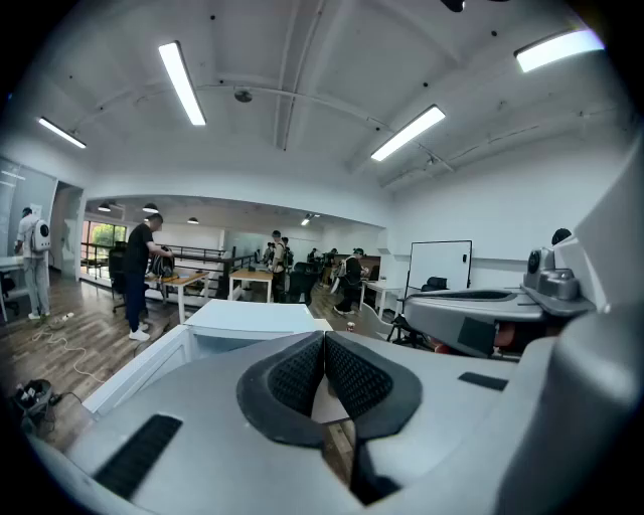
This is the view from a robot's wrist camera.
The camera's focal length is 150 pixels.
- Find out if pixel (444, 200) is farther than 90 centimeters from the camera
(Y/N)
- Y
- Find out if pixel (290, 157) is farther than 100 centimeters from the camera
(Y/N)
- Y
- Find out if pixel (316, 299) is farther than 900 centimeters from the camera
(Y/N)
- N
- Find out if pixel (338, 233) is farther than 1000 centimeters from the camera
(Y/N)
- N
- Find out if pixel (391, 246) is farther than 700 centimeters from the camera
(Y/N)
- N
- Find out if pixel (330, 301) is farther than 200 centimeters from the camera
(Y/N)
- Y
